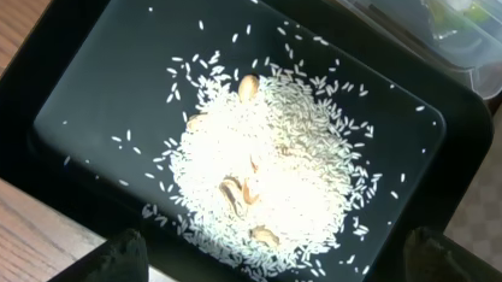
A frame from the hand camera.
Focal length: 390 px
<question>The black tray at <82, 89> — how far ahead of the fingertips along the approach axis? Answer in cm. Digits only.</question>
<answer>16.9</answer>
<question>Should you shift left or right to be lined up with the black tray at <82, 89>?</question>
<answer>left</answer>
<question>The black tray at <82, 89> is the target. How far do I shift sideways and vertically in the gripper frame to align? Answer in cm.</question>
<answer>left: 12.8, down: 3.0</answer>
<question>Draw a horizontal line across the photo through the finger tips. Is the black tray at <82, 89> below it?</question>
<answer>no</answer>
